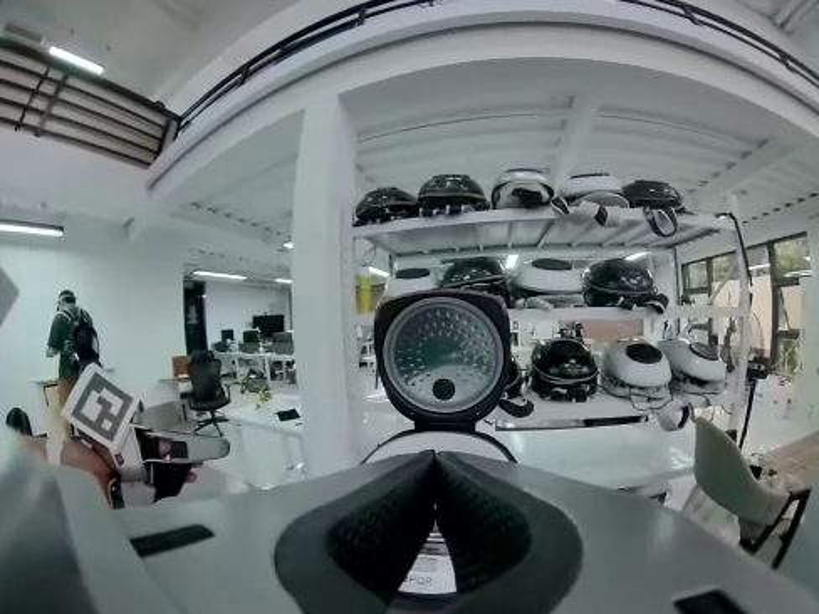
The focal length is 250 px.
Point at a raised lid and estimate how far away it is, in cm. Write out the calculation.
Pixel: (440, 356)
Opposite edges: (376, 359), (511, 359)
Span in the image = 511 - 376 = 135 px
True span ≈ 26.6 cm
Depth = focal length * true span / span in the image = 250 * 26.6 / 135 = 49.3 cm
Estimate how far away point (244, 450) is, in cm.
167.8
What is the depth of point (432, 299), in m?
0.473
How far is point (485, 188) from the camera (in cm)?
270.7
